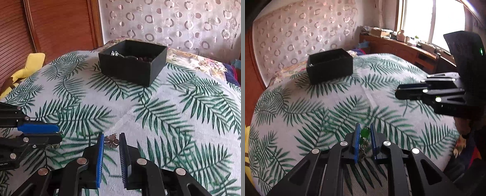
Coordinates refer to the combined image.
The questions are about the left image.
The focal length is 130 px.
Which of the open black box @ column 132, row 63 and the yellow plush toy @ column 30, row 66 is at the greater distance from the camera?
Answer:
The yellow plush toy, I'd say.
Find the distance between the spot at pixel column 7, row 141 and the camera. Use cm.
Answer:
Around 8.7 cm.
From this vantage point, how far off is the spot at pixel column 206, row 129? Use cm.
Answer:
Somewhere near 16.7 cm.
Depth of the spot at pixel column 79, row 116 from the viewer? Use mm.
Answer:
I'd estimate 208 mm.
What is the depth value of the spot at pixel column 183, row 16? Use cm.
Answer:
The spot at pixel column 183, row 16 sits about 143.5 cm away.
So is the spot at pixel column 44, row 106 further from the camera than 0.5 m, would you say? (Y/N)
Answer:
N
